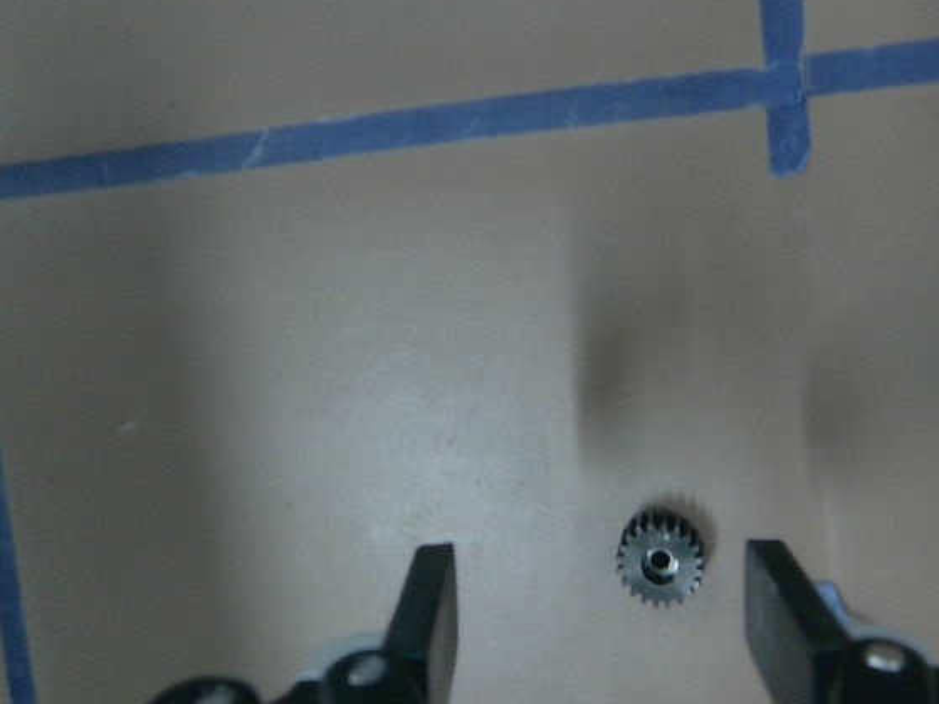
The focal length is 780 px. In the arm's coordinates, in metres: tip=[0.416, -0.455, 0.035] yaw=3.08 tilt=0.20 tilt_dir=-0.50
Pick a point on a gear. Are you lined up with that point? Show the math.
Gear: at (662, 551)
Going straight down, the gripper lands at: (617, 515)
Gap right in the image ≈ 0.012 m
Gap up in the image ≈ -0.009 m
Image right, in the arm's axes = (cos(yaw), sin(yaw)) = (cos(3.08), sin(3.08)) = (-0.998, 0.062)
Image up, in the arm's axes = (-sin(yaw), cos(yaw)) = (-0.062, -0.998)
Move = gap right × image right + gap up × image up = 0.012 × (-0.998, 0.062) + (-0.009) × (-0.062, -0.998) = (-0.011, 0.010) m
New position = tip + move = (0.416, -0.455) + (-0.011, 0.010) = (0.405, -0.445) m
Length of the move = √((-0.011)² + 0.010²) = 0.015 m
Lined up (within 0.02 m)? 0.015 < 0.02, so yes
